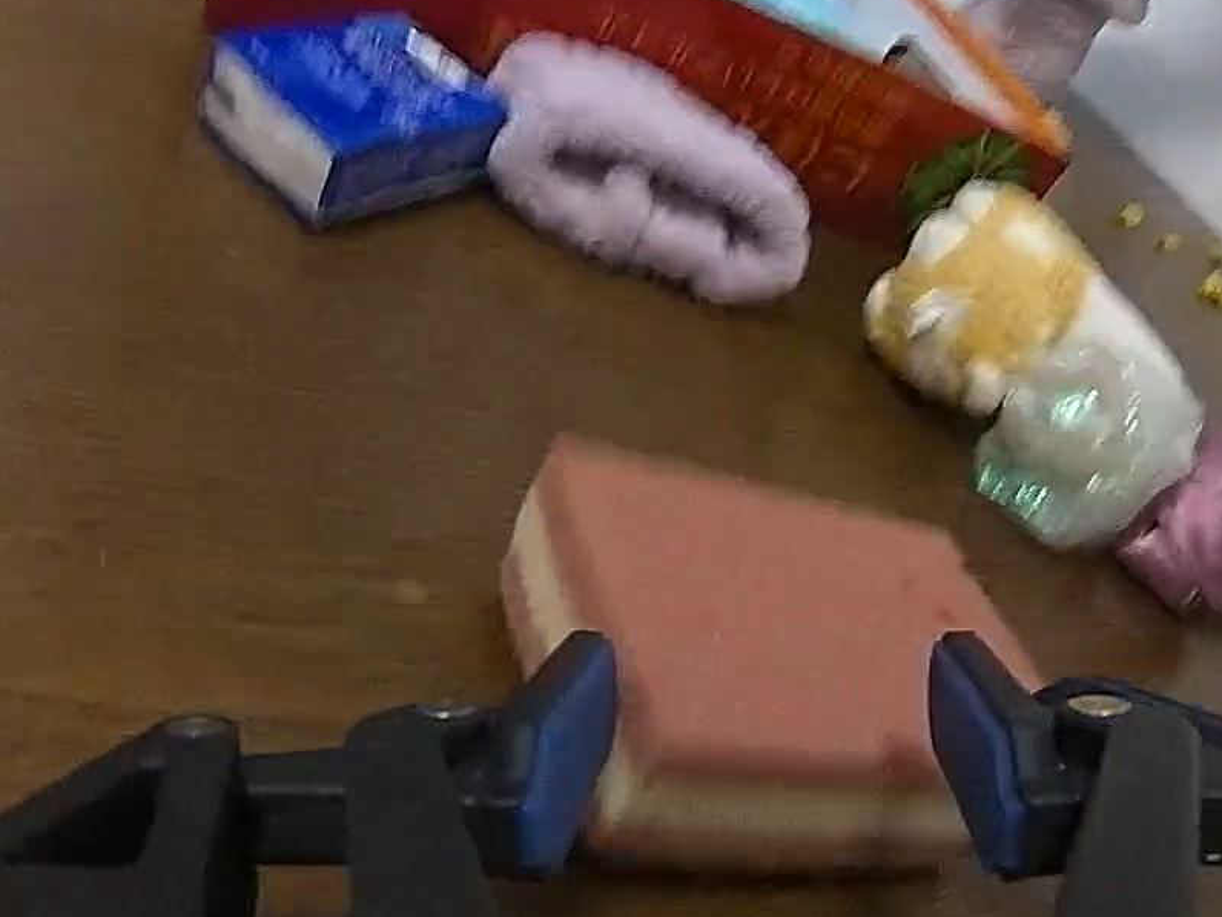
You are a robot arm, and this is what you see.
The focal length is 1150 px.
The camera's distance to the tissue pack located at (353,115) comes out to 257 mm.
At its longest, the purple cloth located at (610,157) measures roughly 98 mm.
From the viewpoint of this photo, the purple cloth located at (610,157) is 310 mm away.
